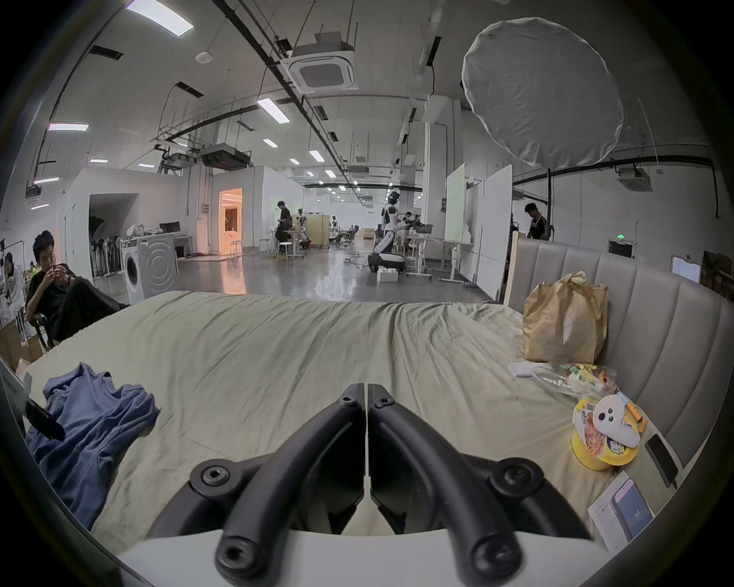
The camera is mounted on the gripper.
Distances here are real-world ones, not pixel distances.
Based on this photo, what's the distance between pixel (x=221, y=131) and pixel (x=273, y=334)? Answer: 7.94 m
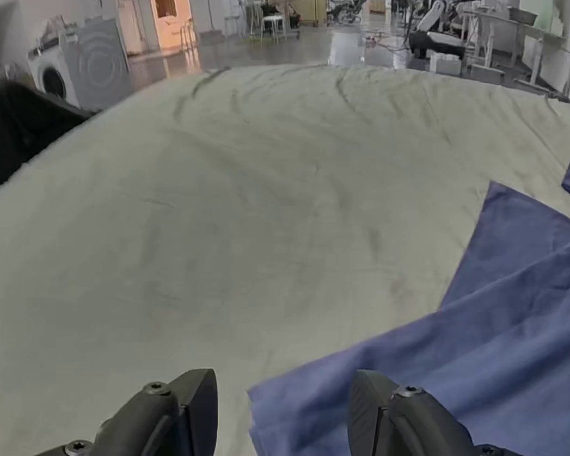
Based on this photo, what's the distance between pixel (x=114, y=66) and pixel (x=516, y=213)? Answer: 2.66 m
